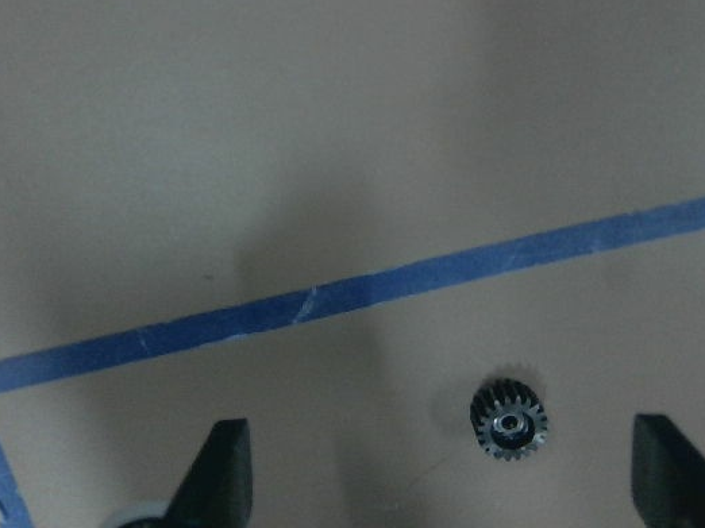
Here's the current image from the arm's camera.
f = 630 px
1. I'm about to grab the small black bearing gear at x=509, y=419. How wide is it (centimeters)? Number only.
2.1
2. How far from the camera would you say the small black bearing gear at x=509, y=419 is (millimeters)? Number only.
191
